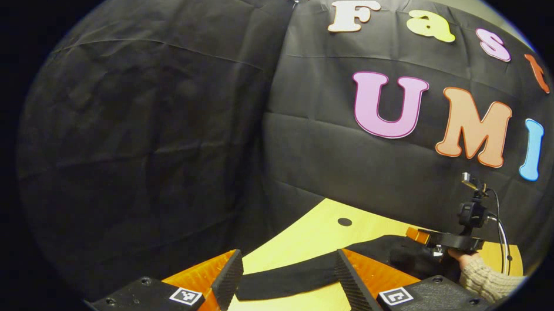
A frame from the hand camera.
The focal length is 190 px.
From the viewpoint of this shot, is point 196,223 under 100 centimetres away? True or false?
True.
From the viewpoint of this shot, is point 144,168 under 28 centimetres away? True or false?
False.
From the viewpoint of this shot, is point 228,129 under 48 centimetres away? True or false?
False.
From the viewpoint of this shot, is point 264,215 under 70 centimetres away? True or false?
False.
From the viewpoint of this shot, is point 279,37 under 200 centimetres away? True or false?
True.
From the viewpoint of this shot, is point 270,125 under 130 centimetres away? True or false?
True.
